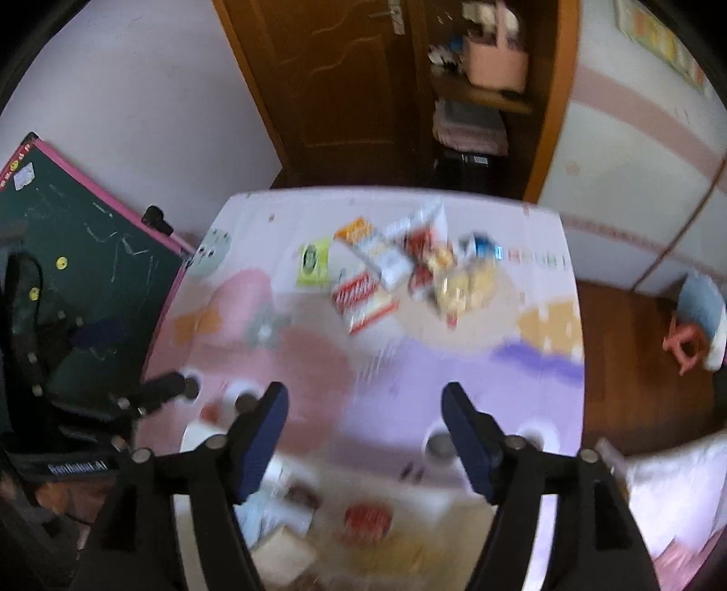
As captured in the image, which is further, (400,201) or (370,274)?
(400,201)

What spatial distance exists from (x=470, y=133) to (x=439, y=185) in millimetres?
281

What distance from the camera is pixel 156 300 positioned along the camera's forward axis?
561mm

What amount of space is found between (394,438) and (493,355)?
0.479ft

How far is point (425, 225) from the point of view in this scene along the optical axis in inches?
12.65

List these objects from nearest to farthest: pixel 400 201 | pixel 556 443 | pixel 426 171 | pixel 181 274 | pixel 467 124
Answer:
pixel 556 443 → pixel 400 201 → pixel 181 274 → pixel 467 124 → pixel 426 171

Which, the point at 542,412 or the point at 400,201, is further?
the point at 400,201

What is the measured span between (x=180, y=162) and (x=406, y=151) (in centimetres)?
110.2

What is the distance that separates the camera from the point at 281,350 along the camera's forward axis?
0.34 metres

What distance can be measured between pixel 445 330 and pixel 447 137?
0.84 metres

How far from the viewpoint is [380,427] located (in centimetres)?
28.4

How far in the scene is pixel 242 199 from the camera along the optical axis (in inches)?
19.81

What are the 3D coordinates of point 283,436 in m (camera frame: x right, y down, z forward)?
(-0.094, 0.144, 0.294)

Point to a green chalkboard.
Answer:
(90, 245)

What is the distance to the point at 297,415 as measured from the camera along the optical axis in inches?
11.94

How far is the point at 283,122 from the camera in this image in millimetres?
1214

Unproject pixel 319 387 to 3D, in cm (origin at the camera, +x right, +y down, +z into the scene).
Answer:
(-5.2, 8.6, 31.4)

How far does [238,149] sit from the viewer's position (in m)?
1.10
